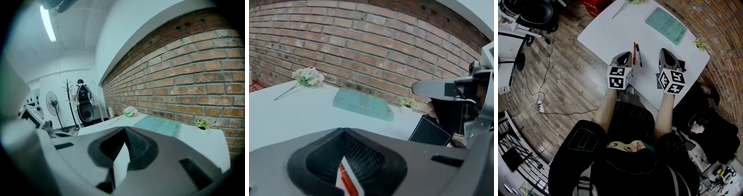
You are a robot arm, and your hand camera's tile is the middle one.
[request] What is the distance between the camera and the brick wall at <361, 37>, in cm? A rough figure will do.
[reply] 49 centimetres.
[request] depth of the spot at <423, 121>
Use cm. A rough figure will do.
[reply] 25 centimetres.
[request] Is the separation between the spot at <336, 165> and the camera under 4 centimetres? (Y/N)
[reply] N.
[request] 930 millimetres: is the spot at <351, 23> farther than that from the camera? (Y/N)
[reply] N.
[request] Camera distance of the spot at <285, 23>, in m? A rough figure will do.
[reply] 0.40 metres.
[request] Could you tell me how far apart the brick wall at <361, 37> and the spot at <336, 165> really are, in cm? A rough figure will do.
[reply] 57 centimetres.
